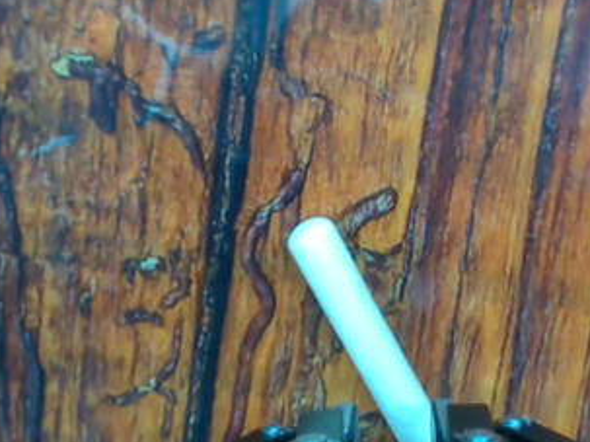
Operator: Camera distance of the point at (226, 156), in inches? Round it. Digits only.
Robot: 10
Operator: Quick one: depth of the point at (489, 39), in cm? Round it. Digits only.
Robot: 25
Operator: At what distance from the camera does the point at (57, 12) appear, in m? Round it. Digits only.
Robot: 0.25
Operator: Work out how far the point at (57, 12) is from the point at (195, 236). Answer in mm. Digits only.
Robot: 75
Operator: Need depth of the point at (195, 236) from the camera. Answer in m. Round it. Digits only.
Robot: 0.27
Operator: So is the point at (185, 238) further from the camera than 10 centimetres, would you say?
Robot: yes
